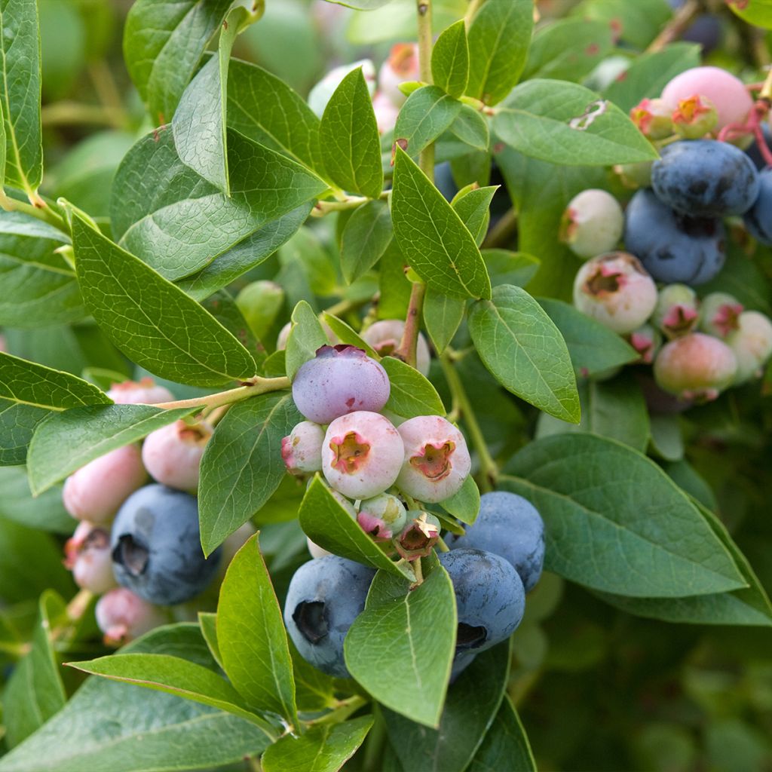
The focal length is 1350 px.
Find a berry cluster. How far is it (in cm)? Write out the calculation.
Pixel: (139, 524)
Edge pixels: (123, 642), (155, 385)
Apparent size = √((155 - 123)² + (642 - 385)²) = 259 px
Physical size ≈ 4.5 cm
Distance from the camera = focal length · physical size / apparent size = 1350 · 4.5 / 259 = 23.5 cm
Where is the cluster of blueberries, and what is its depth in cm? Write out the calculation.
Pixel: (396, 513)
Edge pixels: (310, 362), (479, 649)
Apparent size = √((479 - 310)² + (649 - 362)²) = 333 px
Physical size ≈ 4.6 cm
Distance from the camera = focal length · physical size / apparent size = 1350 · 4.6 / 333 = 18.6 cm
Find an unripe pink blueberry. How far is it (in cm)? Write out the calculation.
Pixel: (340, 384)
Edge pixels: (292, 392), (387, 376)
Apparent size = √((387 - 292)² + (392 - 376)²) = 96 px
Physical size ≈ 1.3 cm
Distance from the camera = focal length · physical size / apparent size = 1350 · 1.3 / 96 = 18.3 cm
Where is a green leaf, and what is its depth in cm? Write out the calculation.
Pixel: (617, 519)
Edge pixels: (516, 454), (733, 589)
Apparent size = √((733 - 516)² + (589 - 454)²) = 256 px
Physical size ≈ 4.1 cm
Distance from the camera = focal length · physical size / apparent size = 1350 · 4.1 / 256 = 21.6 cm
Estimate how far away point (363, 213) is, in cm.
21.1
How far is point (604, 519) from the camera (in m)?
0.217
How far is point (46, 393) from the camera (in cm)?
19.0
